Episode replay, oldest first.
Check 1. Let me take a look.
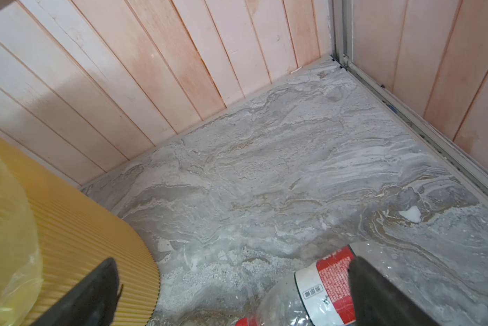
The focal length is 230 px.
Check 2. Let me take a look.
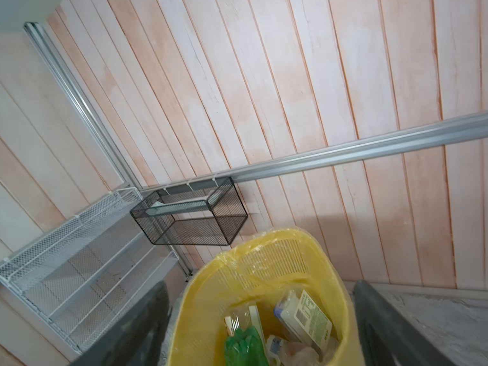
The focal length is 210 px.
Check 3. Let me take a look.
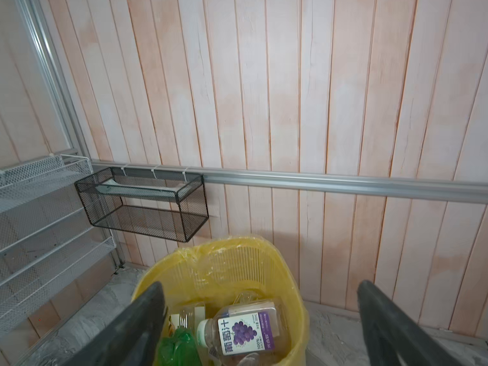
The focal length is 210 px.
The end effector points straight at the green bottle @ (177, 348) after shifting 0.138 m left and 0.302 m down.
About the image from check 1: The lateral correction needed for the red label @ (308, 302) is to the right.
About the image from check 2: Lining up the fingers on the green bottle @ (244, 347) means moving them 0.032 m left and 0.308 m down.
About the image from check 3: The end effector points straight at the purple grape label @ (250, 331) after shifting 0.022 m left and 0.289 m down.
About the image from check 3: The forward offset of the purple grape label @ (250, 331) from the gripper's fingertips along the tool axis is 0.143 m.
